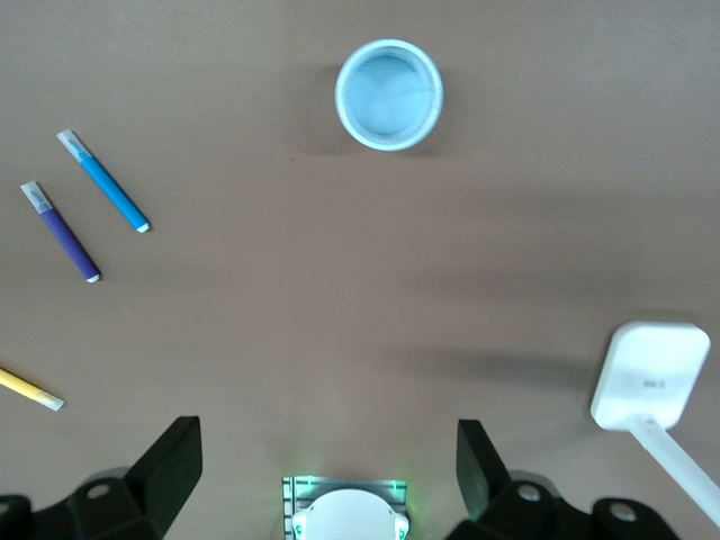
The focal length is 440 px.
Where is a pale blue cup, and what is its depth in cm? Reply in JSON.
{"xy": [388, 93], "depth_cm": 45.9}
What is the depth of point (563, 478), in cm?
67.3
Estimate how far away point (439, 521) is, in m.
0.714
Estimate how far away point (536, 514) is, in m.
0.097
